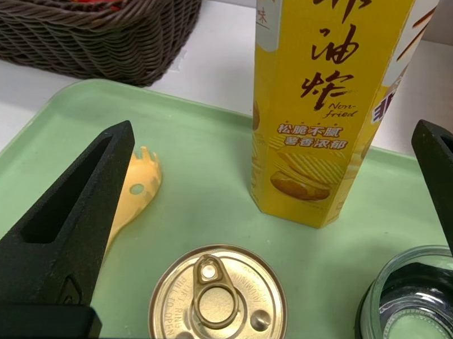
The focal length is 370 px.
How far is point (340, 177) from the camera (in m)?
0.184
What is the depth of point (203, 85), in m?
0.329
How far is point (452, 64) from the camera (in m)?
0.339
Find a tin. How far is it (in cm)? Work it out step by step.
Location: (218, 296)
Endpoints: (154, 291), (283, 293)
Apparent size = √((283 − 154)² + (293 − 291)²) = 129 px
Physical size ≈ 6.4 cm
Depth = focal length × physical size ÷ apparent size = 370 × 6.4 ÷ 129 = 18.4 cm
